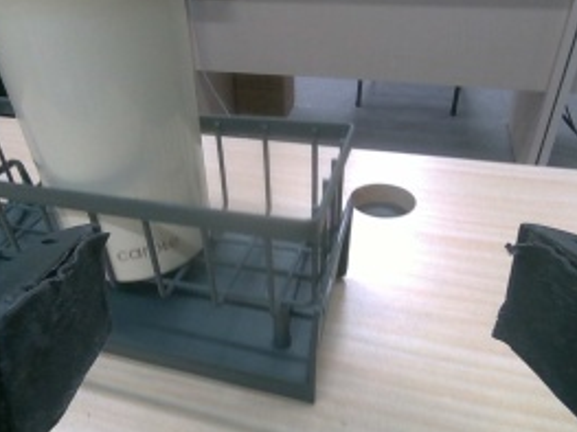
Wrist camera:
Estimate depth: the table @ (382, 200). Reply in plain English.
Measured from the camera, the table @ (382, 200) is 0.388 m away.
